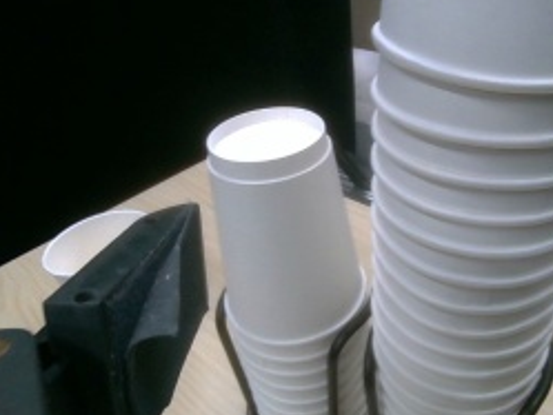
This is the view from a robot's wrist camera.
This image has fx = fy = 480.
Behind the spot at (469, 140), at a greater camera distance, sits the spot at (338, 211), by 11cm.
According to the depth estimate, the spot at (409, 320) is 20cm from the camera.
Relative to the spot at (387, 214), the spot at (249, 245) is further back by 6cm.
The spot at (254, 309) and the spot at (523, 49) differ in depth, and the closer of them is the spot at (523, 49).
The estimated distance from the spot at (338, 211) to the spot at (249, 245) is 5cm.
